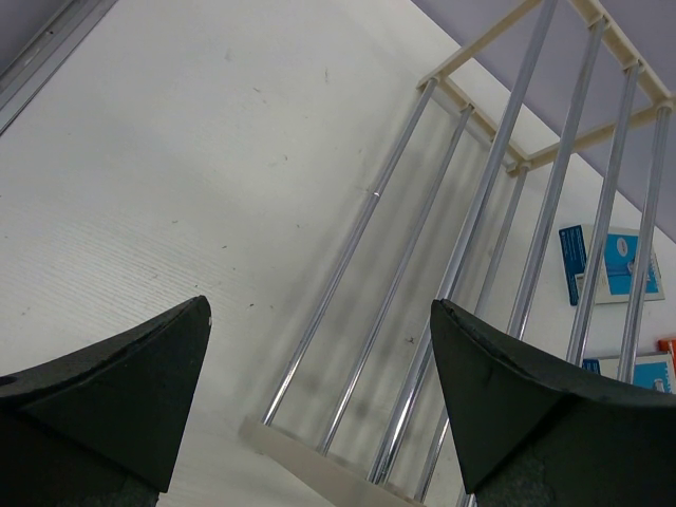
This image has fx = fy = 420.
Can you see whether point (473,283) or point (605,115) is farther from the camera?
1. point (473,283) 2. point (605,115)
2
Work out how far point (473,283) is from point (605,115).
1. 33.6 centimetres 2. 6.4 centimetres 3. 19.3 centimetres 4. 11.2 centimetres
1
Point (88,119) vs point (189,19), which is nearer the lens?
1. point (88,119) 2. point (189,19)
1
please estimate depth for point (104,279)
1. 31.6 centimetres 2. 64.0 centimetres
1
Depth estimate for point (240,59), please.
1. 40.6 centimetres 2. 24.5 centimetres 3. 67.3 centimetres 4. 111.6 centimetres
1
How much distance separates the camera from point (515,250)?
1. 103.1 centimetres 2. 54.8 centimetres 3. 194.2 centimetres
2
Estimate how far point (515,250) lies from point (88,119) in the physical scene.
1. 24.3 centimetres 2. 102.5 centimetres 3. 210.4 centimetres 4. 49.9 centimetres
4
